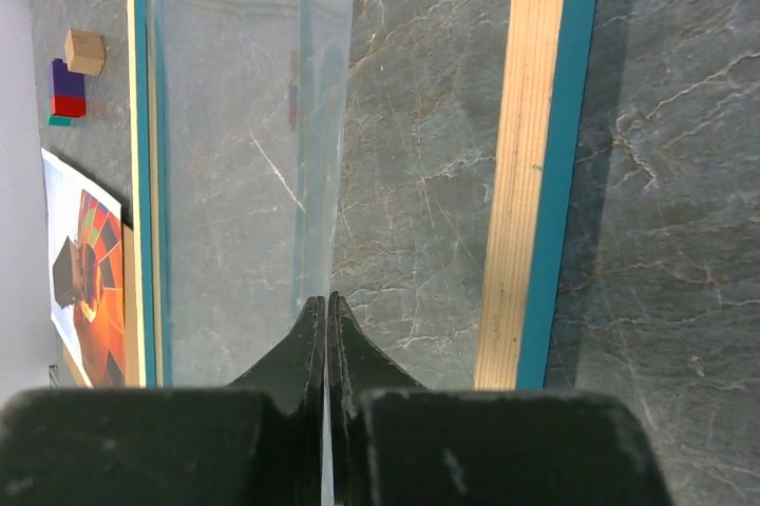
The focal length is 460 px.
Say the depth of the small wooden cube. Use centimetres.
The small wooden cube sits about 45.5cm away.
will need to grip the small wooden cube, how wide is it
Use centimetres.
It measures about 3.7cm.
